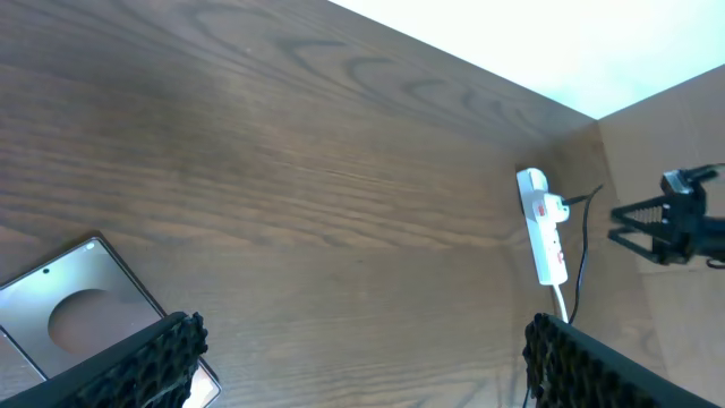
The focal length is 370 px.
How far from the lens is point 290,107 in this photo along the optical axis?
17.03 inches

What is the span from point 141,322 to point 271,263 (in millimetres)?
121

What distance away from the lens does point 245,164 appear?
1.253 ft

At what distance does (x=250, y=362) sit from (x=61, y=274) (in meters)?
0.165

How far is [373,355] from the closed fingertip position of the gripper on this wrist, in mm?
341

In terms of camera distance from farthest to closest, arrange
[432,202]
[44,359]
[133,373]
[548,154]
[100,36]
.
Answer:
[548,154] > [432,202] > [100,36] > [44,359] > [133,373]

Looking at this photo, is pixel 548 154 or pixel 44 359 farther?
pixel 548 154

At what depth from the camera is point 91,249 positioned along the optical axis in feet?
0.922

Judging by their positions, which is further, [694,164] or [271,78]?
[694,164]

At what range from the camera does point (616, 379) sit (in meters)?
0.068

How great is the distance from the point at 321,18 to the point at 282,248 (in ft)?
1.054

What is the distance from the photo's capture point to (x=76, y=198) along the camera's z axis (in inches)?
11.51

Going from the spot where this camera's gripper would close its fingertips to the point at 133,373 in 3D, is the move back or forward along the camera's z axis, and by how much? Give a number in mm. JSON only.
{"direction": "back", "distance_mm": 22}

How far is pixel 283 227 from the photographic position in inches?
15.27

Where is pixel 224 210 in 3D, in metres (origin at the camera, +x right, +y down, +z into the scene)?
(-0.137, 0.006, 0.358)

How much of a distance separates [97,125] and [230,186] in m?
0.121

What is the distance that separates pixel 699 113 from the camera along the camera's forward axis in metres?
0.796

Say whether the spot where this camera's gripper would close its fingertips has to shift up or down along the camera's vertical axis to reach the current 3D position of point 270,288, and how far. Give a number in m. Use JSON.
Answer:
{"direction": "down", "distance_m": 0.049}

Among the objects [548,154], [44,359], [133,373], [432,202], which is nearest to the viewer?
[133,373]

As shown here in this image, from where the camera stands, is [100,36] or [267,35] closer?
[100,36]

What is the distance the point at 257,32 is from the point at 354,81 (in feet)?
0.448

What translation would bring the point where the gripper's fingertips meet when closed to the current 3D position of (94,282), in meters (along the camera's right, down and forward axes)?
(-0.206, 0.026, 0.183)

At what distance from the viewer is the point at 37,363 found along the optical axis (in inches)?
9.93

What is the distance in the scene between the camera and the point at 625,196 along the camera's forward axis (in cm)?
90.5

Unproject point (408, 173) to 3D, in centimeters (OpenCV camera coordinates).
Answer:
(6.0, -4.2, 51.5)

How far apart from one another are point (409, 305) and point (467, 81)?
427 mm

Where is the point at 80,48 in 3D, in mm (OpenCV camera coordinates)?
(-252, -138, 322)
